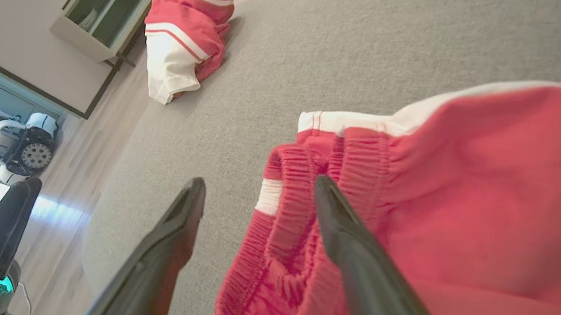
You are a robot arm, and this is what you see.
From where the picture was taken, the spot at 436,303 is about 3.5 inches away.
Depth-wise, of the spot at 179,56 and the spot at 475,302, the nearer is the spot at 475,302.
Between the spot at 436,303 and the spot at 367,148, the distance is 2.3 inches.
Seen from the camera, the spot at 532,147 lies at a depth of 3.7 inches.
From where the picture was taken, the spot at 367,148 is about 4.5 inches away.
